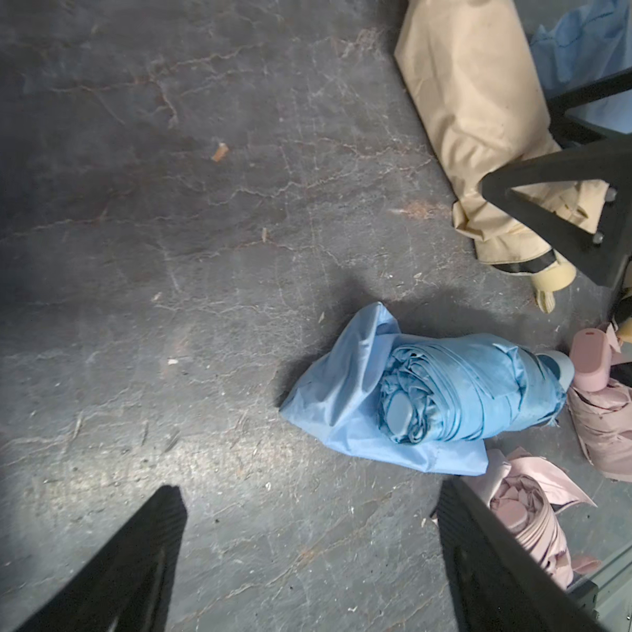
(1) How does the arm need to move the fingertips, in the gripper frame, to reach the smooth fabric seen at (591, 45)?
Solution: Right by 18.0 cm, up by 12.6 cm, forward by 20.5 cm.
